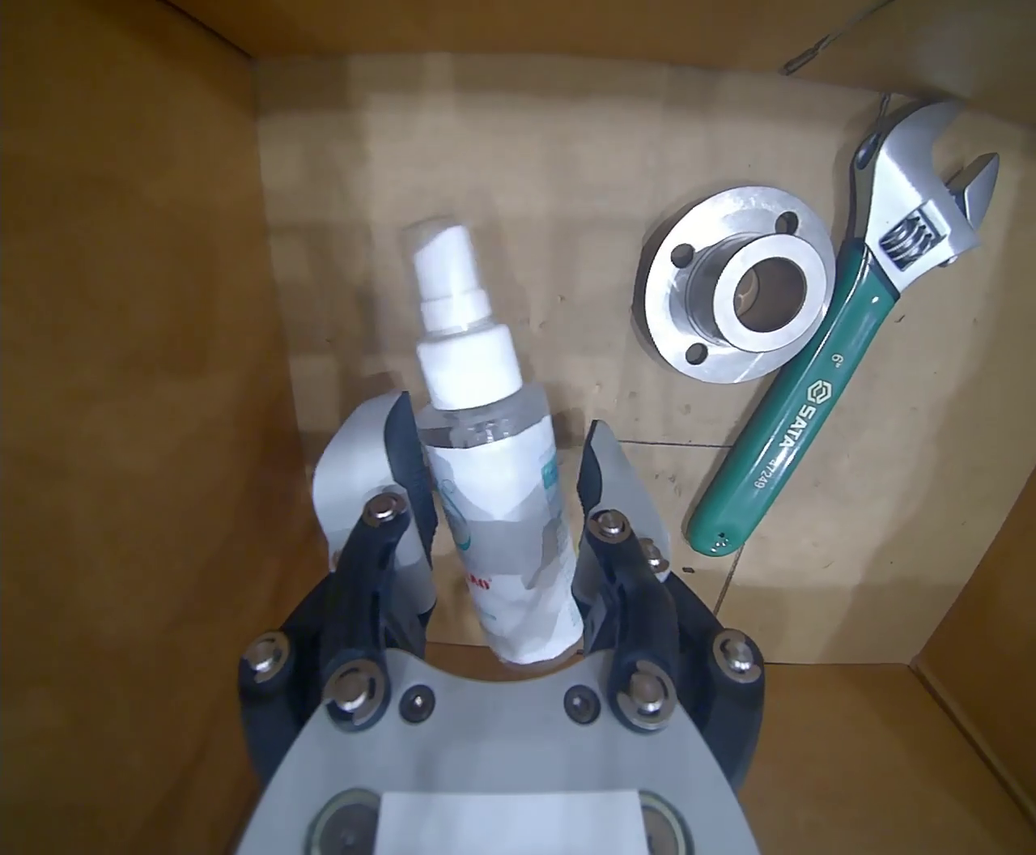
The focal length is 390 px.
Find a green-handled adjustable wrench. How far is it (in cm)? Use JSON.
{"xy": [911, 223], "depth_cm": 9.7}
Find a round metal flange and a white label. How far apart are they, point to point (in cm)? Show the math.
Round metal flange: pixel (714, 325), depth ≈ 10.5 cm
White label: pixel (498, 491), depth ≈ 10.4 cm
Offset in the image plane ≈ 7.5 cm
Depth offset = 10.5 - 10.4 = 0.1 cm
Distance = sqrt(offset in the image plane^2 + depth offset^2) = sqrt(7.5^2 + 0.1^2) = 7.5 cm
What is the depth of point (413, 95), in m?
0.101
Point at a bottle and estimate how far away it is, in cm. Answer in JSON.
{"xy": [487, 435], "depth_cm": 9.7}
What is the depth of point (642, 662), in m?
0.061
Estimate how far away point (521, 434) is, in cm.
9.9
